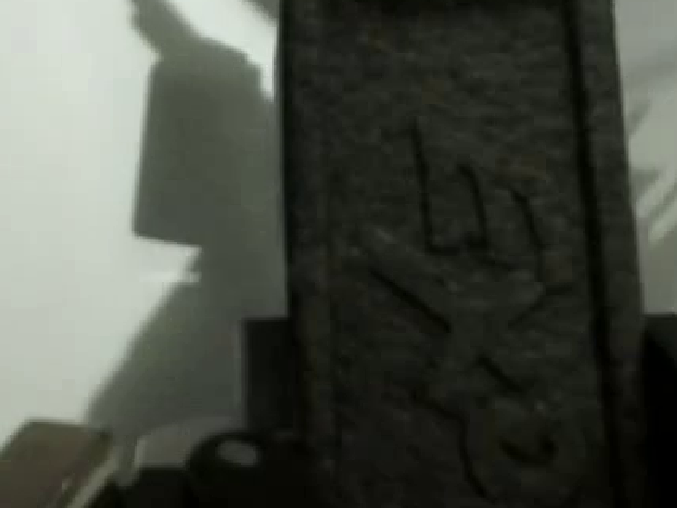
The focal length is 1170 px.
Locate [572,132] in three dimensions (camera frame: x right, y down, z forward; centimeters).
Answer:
(3.3, -1.7, 16.9)

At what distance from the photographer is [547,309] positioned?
16.0 cm

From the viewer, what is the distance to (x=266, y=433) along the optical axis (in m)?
0.13

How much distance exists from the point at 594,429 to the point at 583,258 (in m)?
0.02

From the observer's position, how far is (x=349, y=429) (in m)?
0.15

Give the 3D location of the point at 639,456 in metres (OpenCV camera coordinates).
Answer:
(0.038, 0.026, 0.151)

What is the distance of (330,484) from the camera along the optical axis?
0.15 metres

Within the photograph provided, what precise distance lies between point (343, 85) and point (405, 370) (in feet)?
0.14

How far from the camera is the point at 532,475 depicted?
15.1 centimetres

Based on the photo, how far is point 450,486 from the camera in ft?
0.49

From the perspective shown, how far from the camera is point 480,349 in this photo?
156mm

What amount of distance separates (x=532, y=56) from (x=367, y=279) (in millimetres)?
42

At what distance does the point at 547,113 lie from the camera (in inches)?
6.66

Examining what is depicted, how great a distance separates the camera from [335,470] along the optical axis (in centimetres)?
14.8

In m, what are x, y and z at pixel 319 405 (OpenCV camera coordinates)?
(-0.003, 0.019, 0.147)

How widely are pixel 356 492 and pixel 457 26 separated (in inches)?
2.73
